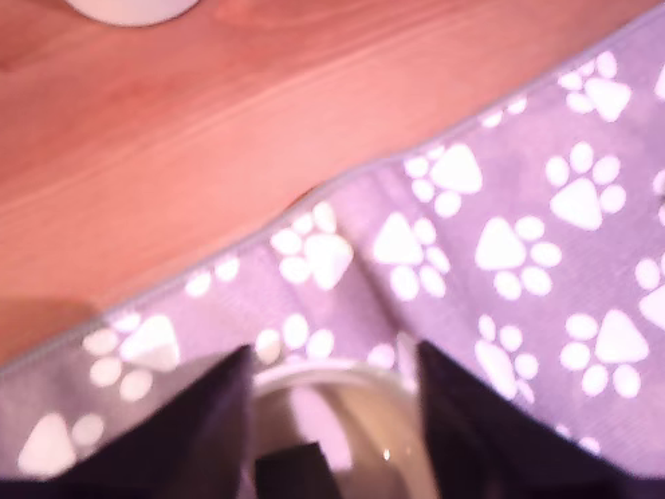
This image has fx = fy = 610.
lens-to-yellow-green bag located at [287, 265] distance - not found
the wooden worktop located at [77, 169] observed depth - 22.6 cm
